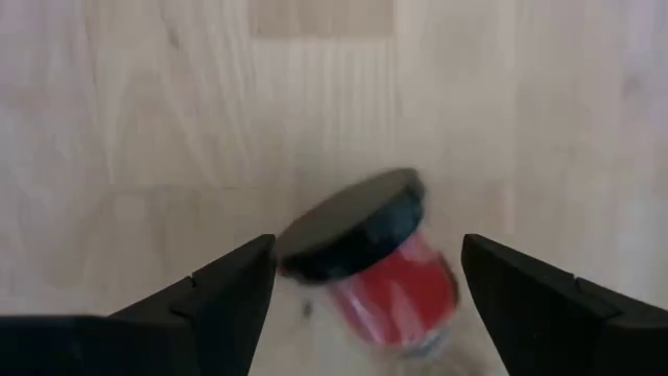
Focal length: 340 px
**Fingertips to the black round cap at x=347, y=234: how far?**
About 2.6cm straight-line.

